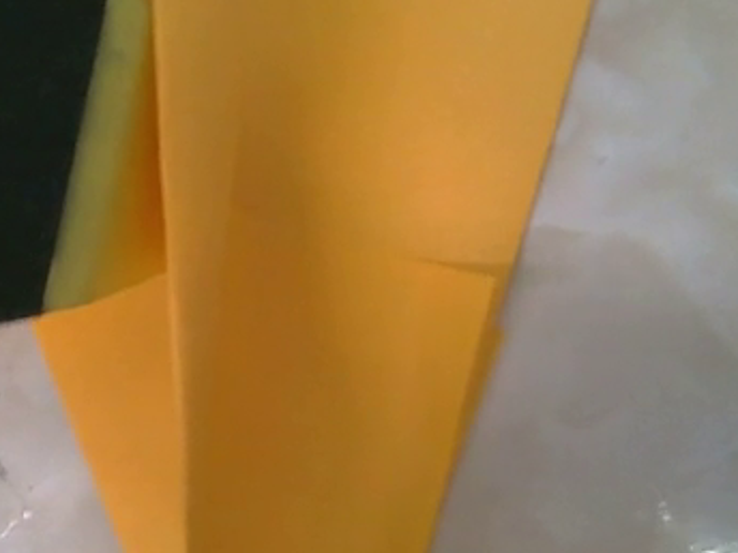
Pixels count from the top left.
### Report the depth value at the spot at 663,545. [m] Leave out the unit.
0.11

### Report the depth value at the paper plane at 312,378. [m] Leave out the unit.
0.12

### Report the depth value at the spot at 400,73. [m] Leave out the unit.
0.13

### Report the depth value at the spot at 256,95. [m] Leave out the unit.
0.13

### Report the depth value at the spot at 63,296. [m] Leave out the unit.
0.08

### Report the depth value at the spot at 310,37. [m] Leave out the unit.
0.13

